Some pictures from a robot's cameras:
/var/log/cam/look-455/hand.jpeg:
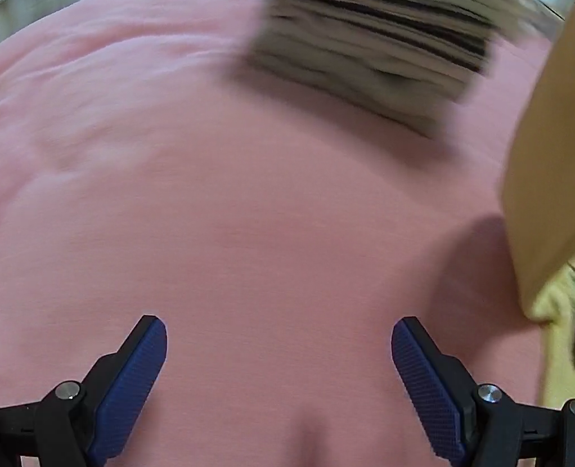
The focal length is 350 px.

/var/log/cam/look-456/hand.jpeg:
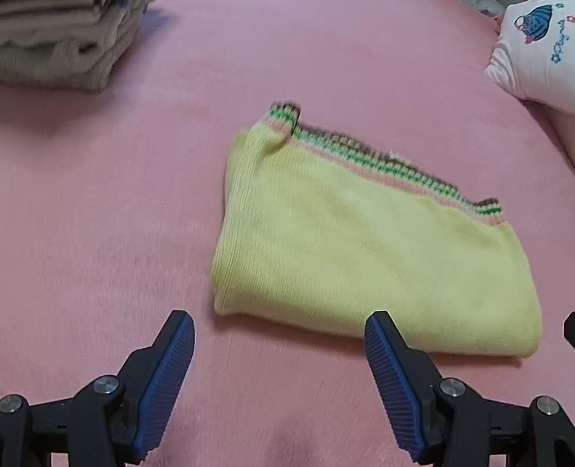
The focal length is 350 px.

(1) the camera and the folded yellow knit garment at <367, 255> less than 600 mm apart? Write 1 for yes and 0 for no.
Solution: 1
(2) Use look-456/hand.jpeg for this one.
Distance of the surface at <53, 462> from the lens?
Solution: 129 mm
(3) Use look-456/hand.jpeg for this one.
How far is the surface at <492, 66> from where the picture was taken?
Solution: 730 mm
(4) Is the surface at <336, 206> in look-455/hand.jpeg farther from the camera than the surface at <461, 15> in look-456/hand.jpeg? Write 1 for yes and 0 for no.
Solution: 0
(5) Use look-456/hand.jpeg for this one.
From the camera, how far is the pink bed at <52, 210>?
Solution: 209 mm
